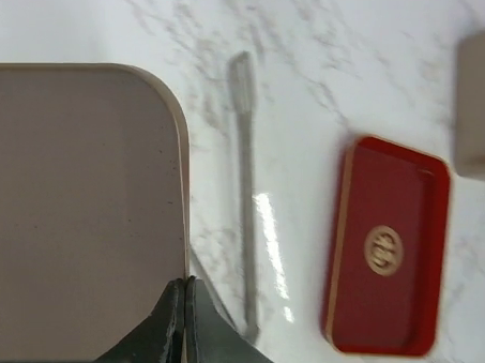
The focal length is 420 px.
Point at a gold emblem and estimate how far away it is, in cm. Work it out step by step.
Position in the image: (383, 250)
Edge pixels: (383, 225), (383, 275)
Apparent size = 275 − 225 = 50 px
Real size ≈ 5.8 cm
Distance from the camera = focal length × real size ÷ apparent size = 420 × 5.8 ÷ 50 = 48.7 cm
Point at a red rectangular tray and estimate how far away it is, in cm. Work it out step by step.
Position in the image: (387, 318)
Edge pixels: (374, 354), (401, 145)
Apparent size = √((401 − 374)² + (354 − 145)²) = 211 px
Real size ≈ 23.9 cm
Distance from the camera = focal length × real size ÷ apparent size = 420 × 23.9 ÷ 211 = 47.6 cm
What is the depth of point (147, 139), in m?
0.14
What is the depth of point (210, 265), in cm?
40.1
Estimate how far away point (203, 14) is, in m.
0.40
